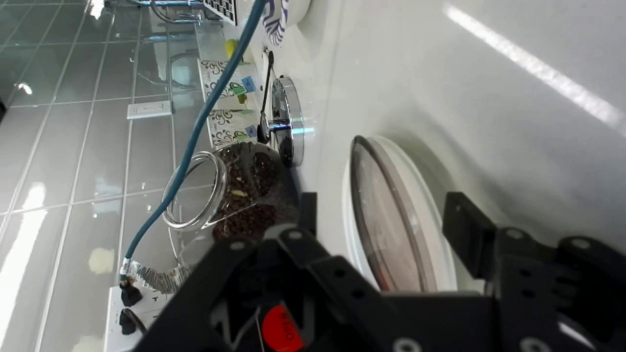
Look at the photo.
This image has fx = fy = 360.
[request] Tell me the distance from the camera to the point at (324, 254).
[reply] Approximately 11.2 cm.
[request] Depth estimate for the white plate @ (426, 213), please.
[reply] Approximately 18.0 cm.
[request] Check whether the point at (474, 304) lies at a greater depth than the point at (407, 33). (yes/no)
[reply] No.
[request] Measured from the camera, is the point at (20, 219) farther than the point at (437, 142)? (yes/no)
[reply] Yes.
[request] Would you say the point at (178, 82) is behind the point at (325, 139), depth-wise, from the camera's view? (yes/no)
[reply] Yes.
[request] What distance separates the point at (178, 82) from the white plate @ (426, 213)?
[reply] Approximately 114.1 cm.
